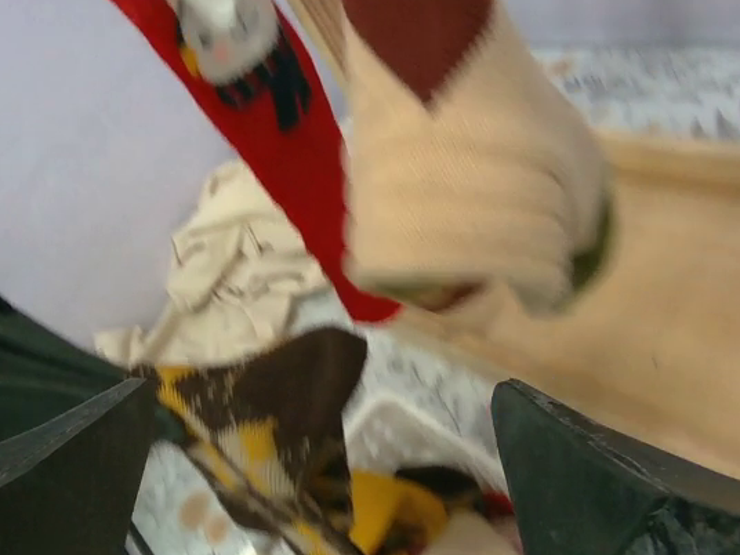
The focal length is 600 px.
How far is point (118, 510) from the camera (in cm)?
12.3
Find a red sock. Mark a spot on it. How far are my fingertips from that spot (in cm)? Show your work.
Where the fingertips would meet: at (322, 393), depth ≈ 14.9 cm
Red sock: at (289, 155), depth ≈ 27.9 cm
Ahead = object depth - fingertip depth = 27.9 - 14.9 = 13.0 cm
Right of the fingertips ≈ -1.6 cm
Down from the fingertips ≈ -9.5 cm
Distance = √(ahead² + right² + down²) = √(13.0² + (-1.6)² + (-9.5)²) = 16.2 cm
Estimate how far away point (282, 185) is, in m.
0.287
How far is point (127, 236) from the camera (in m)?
0.765
